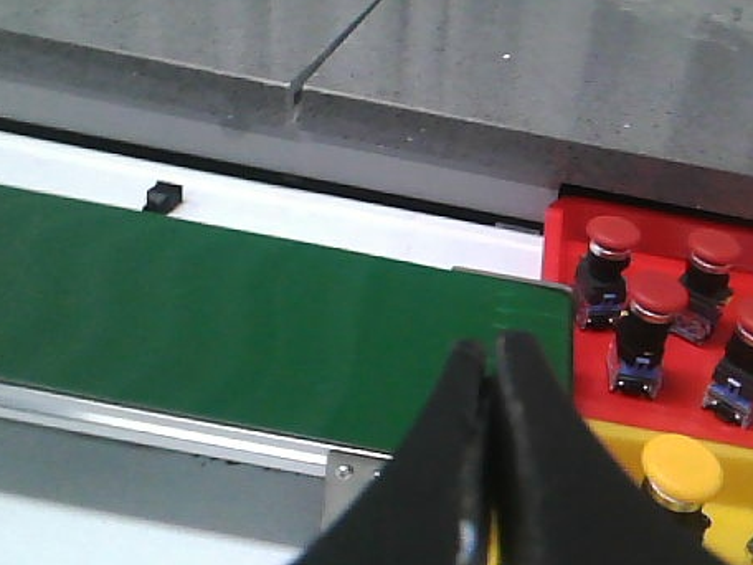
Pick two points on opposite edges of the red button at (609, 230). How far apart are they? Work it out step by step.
True size ~ 3.5 cm
Edges: (590, 221), (636, 244)
Size in pixels = sqrt((636 - 590)**2 + (244 - 221)**2) = 51 px
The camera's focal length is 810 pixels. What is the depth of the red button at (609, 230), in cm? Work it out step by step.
Distance = focal length * true size / size in pixels = 810 * 3.5 / 51 = 55.6 cm
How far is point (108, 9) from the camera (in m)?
0.72
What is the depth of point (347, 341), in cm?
42.6
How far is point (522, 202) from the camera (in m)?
0.68
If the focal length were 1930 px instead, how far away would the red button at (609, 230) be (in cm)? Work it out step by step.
Distance = focal length * true size / size in pixels = 1930 * 3.5 / 51 = 132.5 cm
